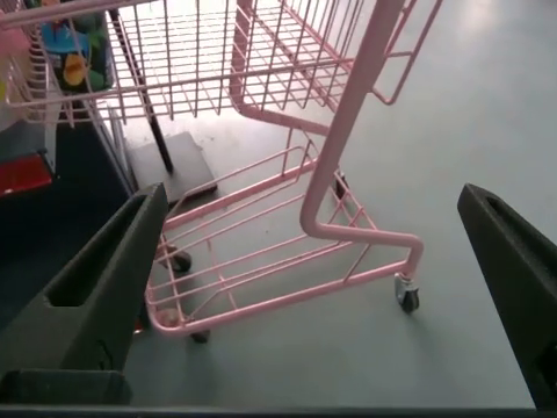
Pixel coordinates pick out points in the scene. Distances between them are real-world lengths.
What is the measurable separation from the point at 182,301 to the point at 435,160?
89.0 centimetres

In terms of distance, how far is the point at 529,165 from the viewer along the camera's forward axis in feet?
4.02

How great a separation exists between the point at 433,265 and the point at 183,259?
2.086 ft

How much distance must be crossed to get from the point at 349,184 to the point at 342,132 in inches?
28.71

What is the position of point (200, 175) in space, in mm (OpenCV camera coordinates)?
(-251, -105, 1217)

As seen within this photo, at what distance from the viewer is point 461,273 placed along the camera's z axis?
0.97m

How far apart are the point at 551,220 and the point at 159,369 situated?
1115 millimetres

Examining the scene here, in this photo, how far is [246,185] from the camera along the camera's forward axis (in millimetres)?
1211

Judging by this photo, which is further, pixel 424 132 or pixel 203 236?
pixel 424 132

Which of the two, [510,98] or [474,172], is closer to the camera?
[474,172]

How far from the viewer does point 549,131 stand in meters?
1.33

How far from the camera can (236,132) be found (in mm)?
1373

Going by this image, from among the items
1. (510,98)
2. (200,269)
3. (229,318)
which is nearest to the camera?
(229,318)

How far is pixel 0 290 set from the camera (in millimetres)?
807

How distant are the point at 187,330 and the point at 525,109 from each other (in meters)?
1.41

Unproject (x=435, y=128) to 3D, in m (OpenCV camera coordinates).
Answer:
(0.550, -0.283, 1.332)

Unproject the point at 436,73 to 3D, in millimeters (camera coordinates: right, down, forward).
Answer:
(644, -552, 1546)

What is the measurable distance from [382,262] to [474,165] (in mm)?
516

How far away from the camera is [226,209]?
3.610 ft

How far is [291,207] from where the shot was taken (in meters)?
1.10

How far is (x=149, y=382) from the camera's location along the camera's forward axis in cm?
78.5

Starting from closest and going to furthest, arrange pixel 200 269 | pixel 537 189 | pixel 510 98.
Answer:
pixel 200 269, pixel 537 189, pixel 510 98

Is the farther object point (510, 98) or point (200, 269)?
point (510, 98)
